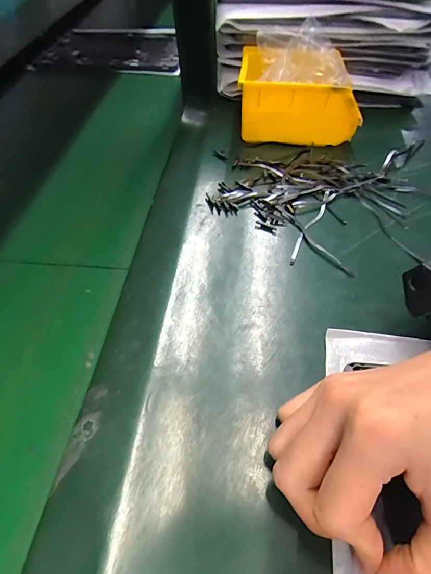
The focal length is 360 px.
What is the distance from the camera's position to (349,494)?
6.14 inches

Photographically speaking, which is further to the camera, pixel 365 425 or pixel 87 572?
pixel 87 572

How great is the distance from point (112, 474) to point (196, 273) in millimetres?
161

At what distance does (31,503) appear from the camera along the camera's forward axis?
209mm

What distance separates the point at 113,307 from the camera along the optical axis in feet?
0.974

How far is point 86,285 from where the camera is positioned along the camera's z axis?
0.312 meters

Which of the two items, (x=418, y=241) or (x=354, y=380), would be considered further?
(x=418, y=241)

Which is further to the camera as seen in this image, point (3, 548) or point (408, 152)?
point (408, 152)

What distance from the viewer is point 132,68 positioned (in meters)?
0.601

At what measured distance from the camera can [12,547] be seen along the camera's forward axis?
19.5 centimetres

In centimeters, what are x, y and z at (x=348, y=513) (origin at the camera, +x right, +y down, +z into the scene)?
(5.7, 9.8, 15.7)

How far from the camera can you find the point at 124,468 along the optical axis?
0.211 meters

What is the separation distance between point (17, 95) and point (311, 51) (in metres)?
0.488

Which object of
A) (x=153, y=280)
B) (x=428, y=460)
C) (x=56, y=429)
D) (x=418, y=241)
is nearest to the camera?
(x=428, y=460)

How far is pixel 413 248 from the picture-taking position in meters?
0.329

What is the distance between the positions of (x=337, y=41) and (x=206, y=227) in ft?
0.988

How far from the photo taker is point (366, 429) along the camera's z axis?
0.508 feet

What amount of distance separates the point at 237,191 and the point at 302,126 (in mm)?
127

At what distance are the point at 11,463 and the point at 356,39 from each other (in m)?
0.561

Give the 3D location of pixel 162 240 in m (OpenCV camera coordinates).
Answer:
(-0.049, -0.042, 0.336)

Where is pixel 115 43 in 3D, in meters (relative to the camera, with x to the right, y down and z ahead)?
(-0.185, -0.450, 0.674)

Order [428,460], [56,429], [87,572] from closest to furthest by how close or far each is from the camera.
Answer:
[428,460], [87,572], [56,429]

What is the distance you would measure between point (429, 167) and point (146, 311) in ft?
1.173
